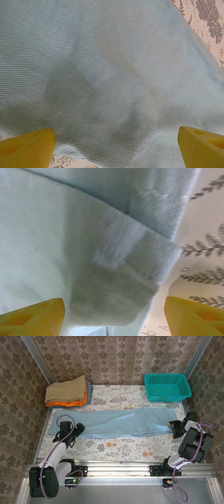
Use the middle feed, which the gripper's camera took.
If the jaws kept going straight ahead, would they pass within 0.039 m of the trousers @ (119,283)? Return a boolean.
True

